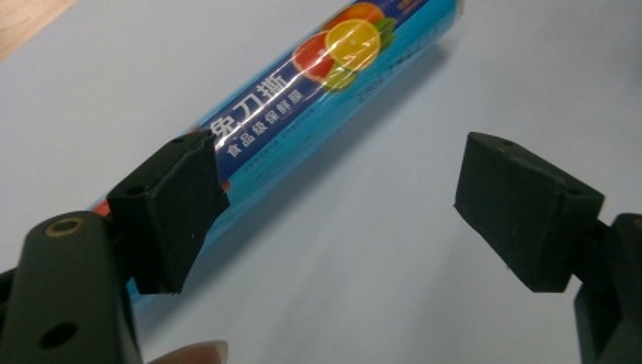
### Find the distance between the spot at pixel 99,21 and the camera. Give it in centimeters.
about 27.2 cm

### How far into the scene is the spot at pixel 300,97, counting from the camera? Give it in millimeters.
about 179 mm

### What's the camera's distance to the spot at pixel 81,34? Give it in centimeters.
about 26.8 cm

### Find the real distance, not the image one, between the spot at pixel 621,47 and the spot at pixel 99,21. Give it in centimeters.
about 41.7 cm

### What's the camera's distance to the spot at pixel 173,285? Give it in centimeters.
about 7.9 cm

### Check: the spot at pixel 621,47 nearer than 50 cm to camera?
yes

